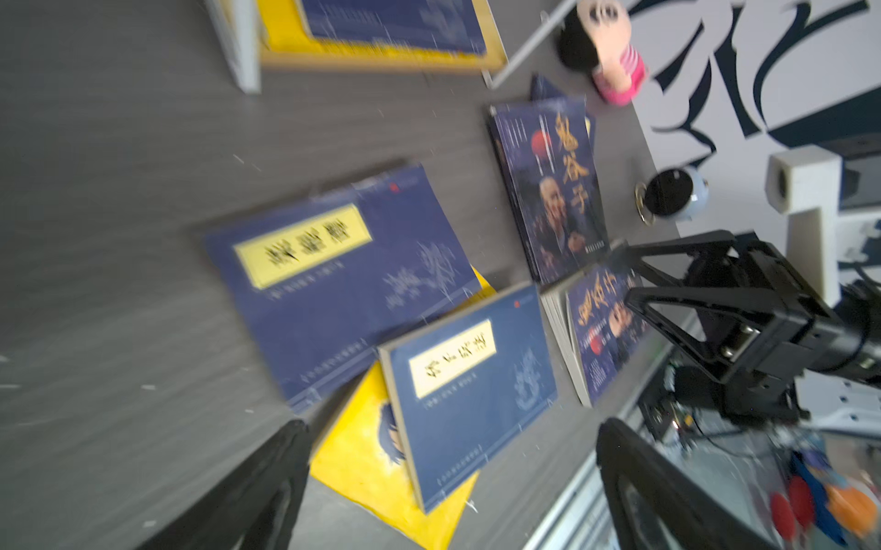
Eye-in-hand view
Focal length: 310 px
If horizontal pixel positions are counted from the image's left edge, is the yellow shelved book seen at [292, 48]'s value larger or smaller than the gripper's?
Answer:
smaller
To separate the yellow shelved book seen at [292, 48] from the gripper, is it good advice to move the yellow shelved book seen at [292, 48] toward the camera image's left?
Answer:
yes
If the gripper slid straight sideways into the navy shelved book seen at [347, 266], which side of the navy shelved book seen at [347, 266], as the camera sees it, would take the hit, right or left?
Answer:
right
